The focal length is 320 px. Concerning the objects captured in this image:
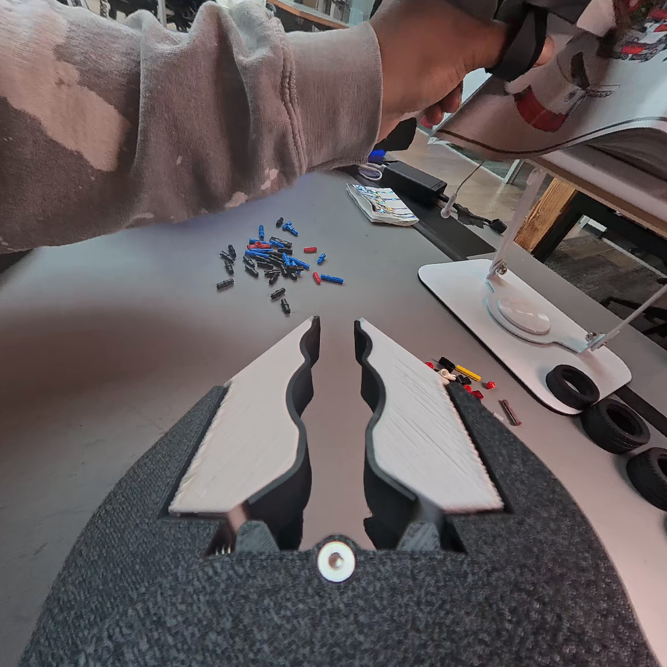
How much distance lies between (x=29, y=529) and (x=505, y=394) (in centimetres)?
32.7

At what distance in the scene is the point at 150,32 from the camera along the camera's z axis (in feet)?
0.556

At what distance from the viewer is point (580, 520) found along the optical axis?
5.8 centimetres

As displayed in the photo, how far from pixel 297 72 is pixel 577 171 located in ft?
0.735

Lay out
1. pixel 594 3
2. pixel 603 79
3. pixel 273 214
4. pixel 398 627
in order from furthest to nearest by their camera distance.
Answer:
1. pixel 273 214
2. pixel 603 79
3. pixel 594 3
4. pixel 398 627

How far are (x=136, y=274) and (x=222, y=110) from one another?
162 mm

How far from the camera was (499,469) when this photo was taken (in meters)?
0.068

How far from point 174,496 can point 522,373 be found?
32.1 centimetres

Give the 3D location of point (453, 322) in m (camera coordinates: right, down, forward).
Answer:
(0.129, -0.009, 0.343)

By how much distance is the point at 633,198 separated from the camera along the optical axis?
0.231 metres

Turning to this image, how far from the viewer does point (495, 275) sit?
42.1 centimetres

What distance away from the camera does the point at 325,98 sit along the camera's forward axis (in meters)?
0.193

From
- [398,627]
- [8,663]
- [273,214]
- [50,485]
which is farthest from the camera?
[273,214]

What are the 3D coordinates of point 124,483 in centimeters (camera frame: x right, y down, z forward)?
(-4.3, 3.2, 6.6)

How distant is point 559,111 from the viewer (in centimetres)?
25.6

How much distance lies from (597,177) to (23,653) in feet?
1.356

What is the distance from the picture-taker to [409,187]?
0.570 metres

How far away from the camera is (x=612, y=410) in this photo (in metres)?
0.277

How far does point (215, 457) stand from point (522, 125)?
1.078 feet

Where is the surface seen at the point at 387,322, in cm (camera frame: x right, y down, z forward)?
(5.4, -0.9, 31.7)

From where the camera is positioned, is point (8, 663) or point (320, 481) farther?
point (320, 481)

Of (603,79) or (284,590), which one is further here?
(603,79)

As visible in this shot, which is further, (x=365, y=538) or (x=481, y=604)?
(x=365, y=538)
